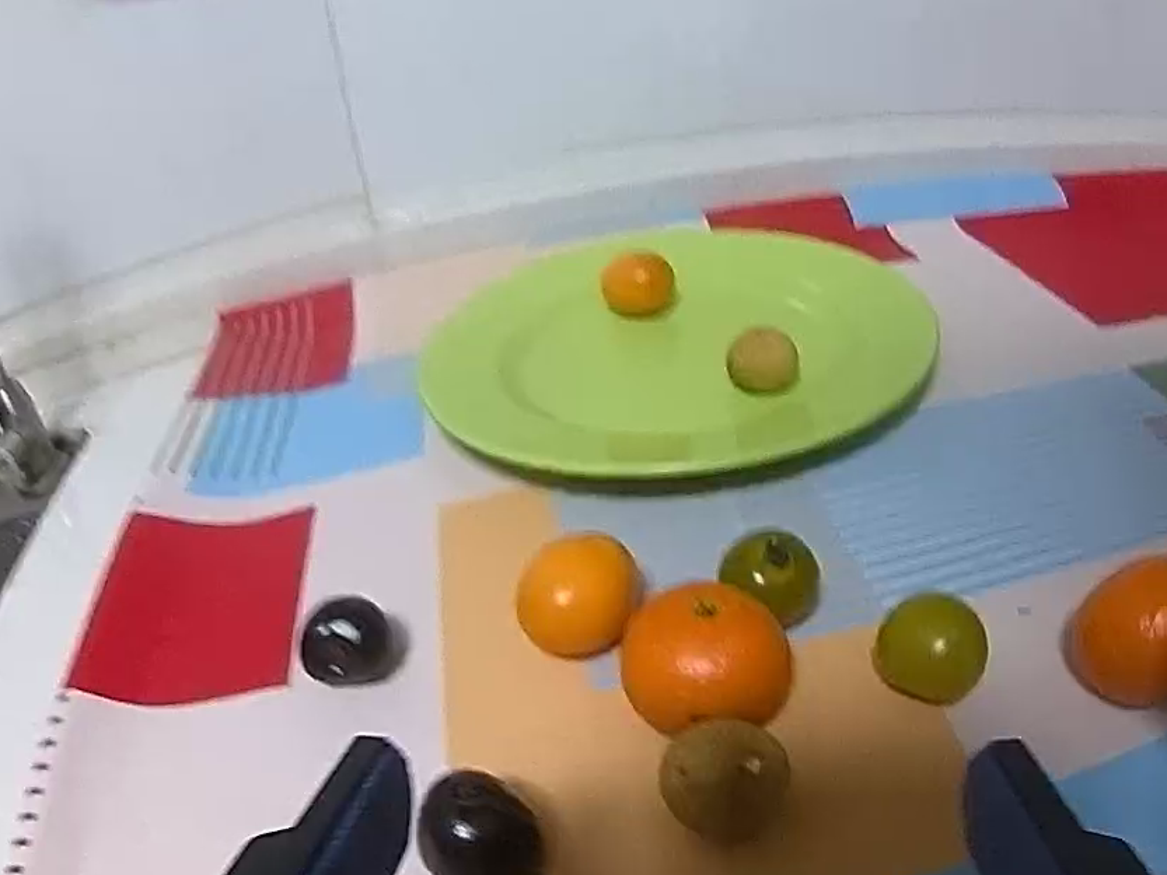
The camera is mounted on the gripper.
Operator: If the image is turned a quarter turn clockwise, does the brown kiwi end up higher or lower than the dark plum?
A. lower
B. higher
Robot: A. lower
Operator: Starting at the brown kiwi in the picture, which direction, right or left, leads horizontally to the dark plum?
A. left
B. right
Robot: A. left
